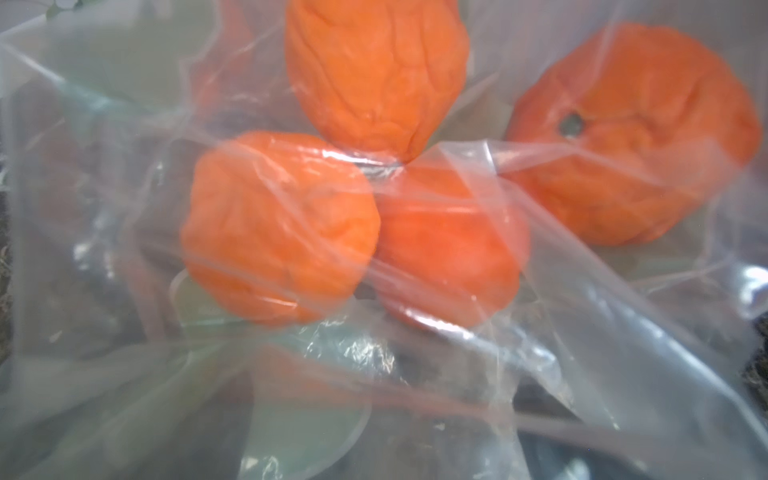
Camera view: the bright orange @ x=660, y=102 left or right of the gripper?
Easy: right.
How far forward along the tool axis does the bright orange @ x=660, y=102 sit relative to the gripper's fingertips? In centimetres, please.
3.2 centimetres ahead.
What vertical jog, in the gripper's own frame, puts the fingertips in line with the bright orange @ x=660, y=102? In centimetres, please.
Go 8.6 centimetres up.
